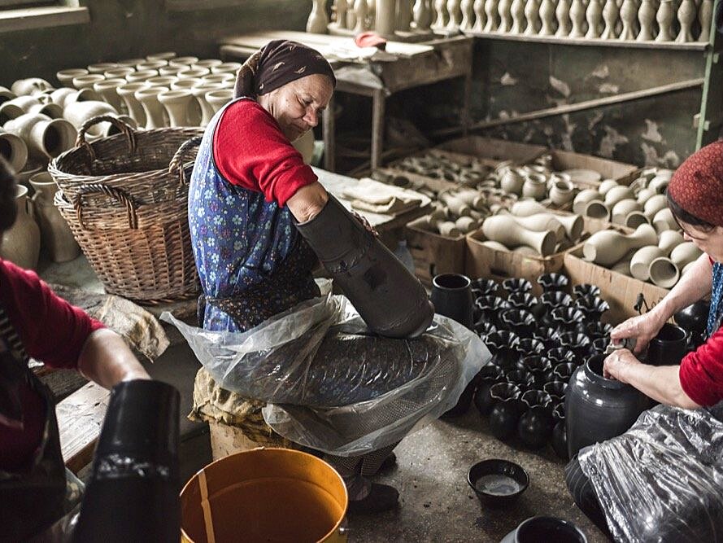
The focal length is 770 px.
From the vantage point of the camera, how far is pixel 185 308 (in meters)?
2.85

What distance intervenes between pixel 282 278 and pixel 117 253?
2.29 feet

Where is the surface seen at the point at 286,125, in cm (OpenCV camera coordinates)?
(-22, -43, 229)

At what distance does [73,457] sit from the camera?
84.0 inches

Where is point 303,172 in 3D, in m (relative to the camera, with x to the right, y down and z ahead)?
(-0.15, -0.26, 2.07)

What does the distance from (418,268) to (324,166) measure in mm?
1500

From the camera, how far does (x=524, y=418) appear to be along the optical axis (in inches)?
111

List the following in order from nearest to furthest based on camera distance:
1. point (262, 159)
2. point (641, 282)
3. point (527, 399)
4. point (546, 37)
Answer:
point (262, 159), point (527, 399), point (641, 282), point (546, 37)

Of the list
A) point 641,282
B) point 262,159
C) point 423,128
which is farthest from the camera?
point 423,128

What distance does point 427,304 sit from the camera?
236 centimetres

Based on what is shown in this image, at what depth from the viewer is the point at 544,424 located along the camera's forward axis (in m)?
2.79

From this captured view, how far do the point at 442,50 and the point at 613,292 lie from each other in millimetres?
2739

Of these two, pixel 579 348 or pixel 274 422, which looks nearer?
pixel 274 422

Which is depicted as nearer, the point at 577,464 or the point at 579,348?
the point at 577,464

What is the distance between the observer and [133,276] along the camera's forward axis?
2752 millimetres

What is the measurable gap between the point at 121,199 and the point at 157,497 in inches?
59.8

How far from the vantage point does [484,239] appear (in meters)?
4.19

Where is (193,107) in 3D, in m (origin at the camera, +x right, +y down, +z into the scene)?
(-0.91, -0.88, 4.17)

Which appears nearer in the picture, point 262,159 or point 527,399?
point 262,159

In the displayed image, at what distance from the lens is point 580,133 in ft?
19.6

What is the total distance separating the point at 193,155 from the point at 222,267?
692 mm

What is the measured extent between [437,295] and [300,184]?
1.18 meters

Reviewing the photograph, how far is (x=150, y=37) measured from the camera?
17.9ft
